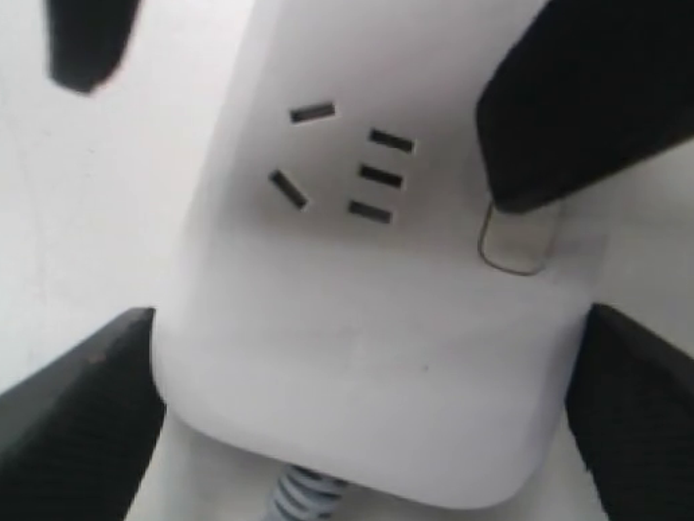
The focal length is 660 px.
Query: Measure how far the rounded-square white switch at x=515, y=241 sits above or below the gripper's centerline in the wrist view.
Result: up: 2.8 cm
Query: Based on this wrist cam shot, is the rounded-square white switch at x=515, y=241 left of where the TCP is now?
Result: no
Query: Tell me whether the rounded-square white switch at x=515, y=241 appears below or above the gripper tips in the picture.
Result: above
